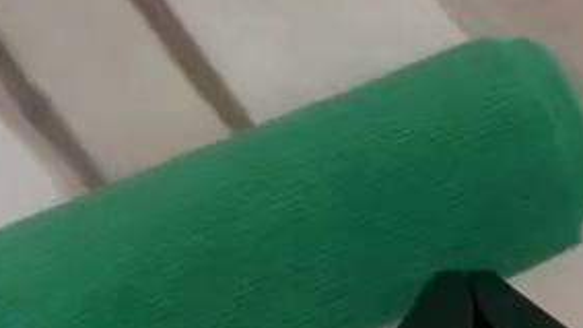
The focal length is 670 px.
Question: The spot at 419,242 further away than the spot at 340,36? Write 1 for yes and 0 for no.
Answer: 0

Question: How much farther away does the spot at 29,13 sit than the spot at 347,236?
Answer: 1.9 in, approximately.

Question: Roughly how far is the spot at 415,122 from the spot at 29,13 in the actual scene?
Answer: My estimate is 3.5 in.

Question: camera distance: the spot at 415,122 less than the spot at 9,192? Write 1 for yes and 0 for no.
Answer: 1

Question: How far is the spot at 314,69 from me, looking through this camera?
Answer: Somewhere near 5.8 in.

